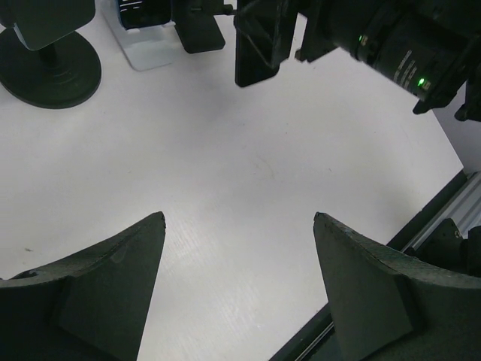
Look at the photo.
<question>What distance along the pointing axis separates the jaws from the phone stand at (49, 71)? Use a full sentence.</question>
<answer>To be level with the phone stand at (49, 71), the gripper must still advance 0.239 m.</answer>
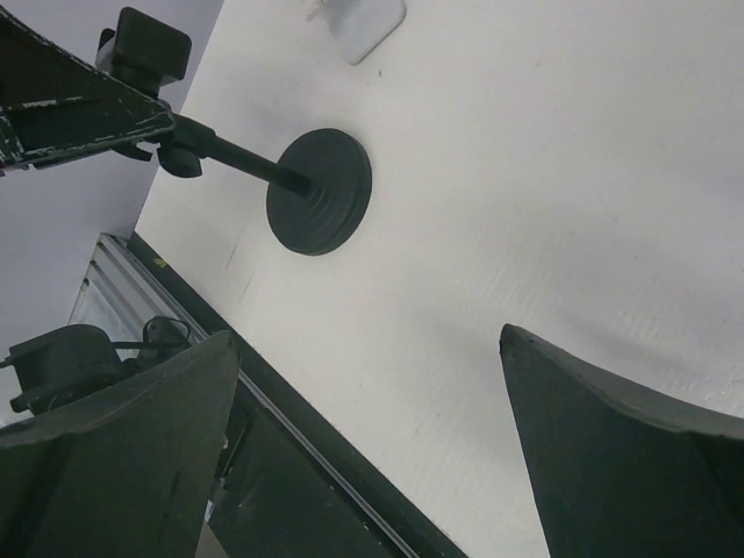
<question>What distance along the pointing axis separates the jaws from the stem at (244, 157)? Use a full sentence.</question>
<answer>To be level with the stem at (244, 157), the gripper must still advance 0.205 m.</answer>
